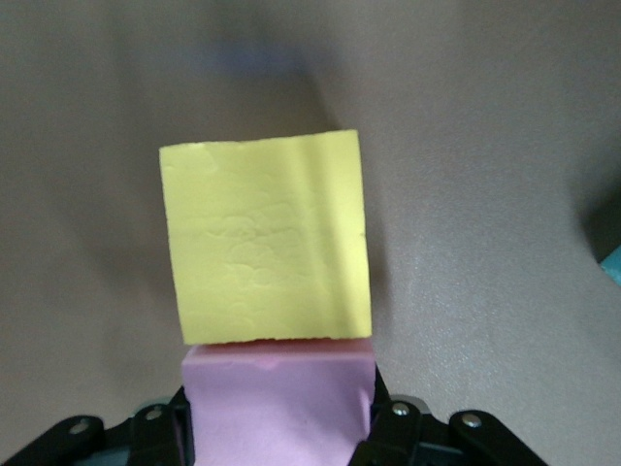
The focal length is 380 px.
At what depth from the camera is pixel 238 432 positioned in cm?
11.7

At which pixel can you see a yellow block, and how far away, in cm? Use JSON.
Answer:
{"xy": [264, 248], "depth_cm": 11.1}

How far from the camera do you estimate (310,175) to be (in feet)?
0.353

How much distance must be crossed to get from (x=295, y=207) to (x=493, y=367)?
12.8 centimetres

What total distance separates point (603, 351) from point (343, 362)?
0.133 meters

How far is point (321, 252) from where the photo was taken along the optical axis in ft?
0.362

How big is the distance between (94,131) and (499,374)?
216 mm

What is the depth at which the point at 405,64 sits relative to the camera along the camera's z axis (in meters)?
0.156

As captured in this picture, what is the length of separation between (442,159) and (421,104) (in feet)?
0.082

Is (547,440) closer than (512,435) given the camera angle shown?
No

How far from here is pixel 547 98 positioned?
0.505ft

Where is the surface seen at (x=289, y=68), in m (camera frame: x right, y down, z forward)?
(-0.010, -0.071, 0.159)

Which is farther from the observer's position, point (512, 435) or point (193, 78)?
point (193, 78)

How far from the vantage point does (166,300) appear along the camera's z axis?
177mm

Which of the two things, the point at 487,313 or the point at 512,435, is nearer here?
the point at 512,435

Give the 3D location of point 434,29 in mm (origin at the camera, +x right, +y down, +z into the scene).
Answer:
(50, -84, 153)

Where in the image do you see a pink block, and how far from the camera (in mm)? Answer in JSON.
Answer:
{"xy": [277, 408], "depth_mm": 115}

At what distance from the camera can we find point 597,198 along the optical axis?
0.158 metres

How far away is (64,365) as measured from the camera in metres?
0.186
